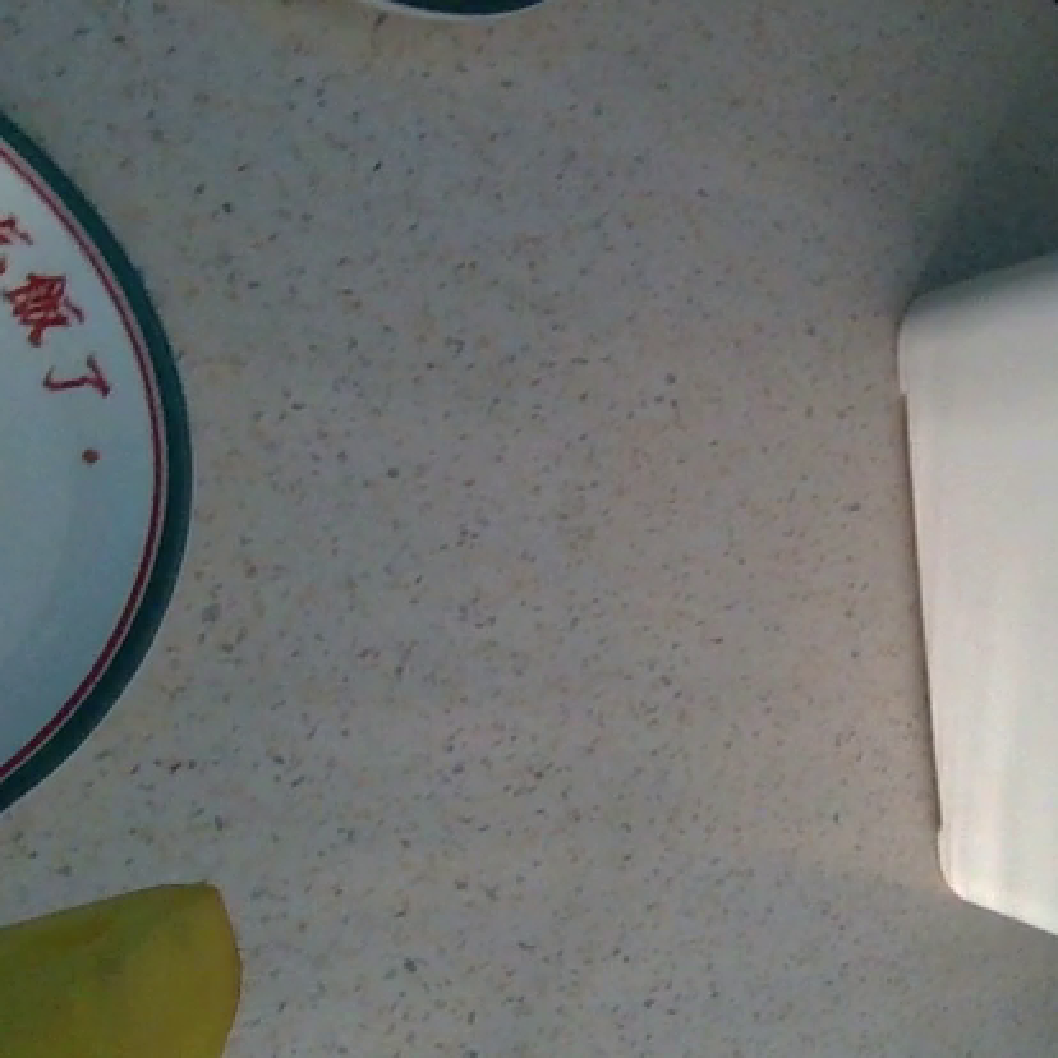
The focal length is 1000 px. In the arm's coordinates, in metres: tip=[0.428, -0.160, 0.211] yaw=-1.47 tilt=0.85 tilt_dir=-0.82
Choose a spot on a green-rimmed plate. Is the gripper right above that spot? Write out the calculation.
Green-rimmed plate: pixel (19, 486)
Where the gripper would land: (138, 724)
Offset right in the picture ~ -0.026 m
Offset up in the picture ~ 0.056 m
Picture right, in the arm's axes = (cos(yaw), sin(yaw)) = (cos(-1.47), sin(-1.47)) = (0.101, -0.995)
Picture up, in the arm's axes = (-sin(yaw), cos(yaw)) = (0.995, 0.101)
Move = offset right * picture right + offset up * picture up = -0.026 * (0.101, -0.995) + 0.056 * (0.995, 0.101) = (0.053, 0.032) m
Goal = tip + move = (0.428, -0.160) + (0.053, 0.032) = (0.481, -0.128) m
Distance to move = sqrt(0.053**2 + 0.032**2) = 0.062 m
Lined up (within 0.02 m)? 0.062 >= 0.02, so no
